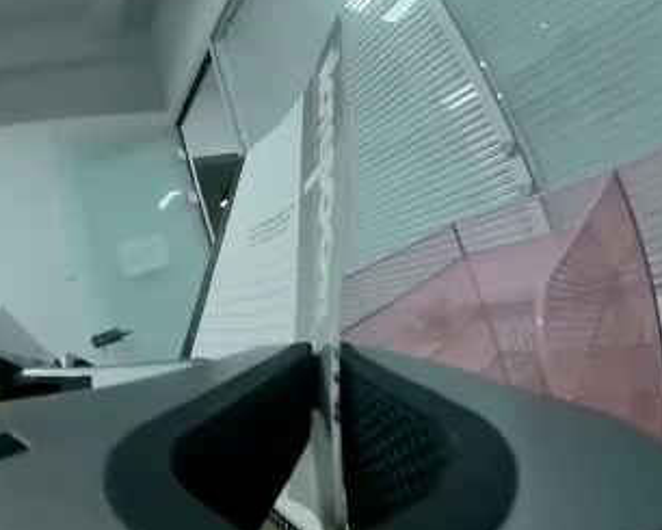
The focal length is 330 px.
Between the surface at <416, 247> and the surface at <215, 11>, how much farther out is the latter?
799 mm.
How far from the camera would you say the surface at <459, 273> is?
429 mm.
what is distance between the surface at <215, 11> and the surface at <583, 37>
1529 mm.
The surface at <583, 37> closer than the surface at <213, 182>?
Yes.
Where along the depth axis is the surface at <353, 217>, counting from the camera?
1016 mm.
I want to know how far the surface at <438, 104> is from the camera.
683 mm.
